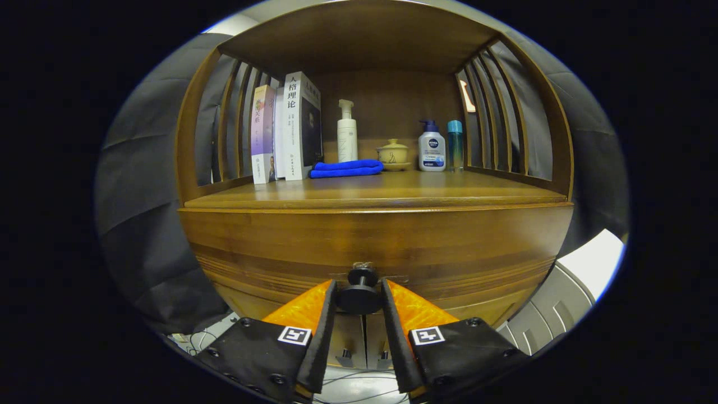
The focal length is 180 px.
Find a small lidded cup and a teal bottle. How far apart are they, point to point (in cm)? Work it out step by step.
Small lidded cup: at (393, 154), depth ≈ 37.5 cm
Teal bottle: at (455, 143), depth ≈ 35.6 cm
Gap across the image ≈ 14.9 cm
Depth gap = 37.5 − 35.6 = 1.9 cm
Total distance = √(gap across the image² + depth gap²) = √(14.9² + 1.9²) = 15.0 cm
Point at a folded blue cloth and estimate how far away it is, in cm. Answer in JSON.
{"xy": [348, 168], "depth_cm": 32.6}
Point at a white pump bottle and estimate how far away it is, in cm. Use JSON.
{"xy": [347, 133], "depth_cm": 35.8}
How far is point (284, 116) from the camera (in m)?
0.279
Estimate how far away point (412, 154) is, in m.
0.454
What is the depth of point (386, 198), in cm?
13.8
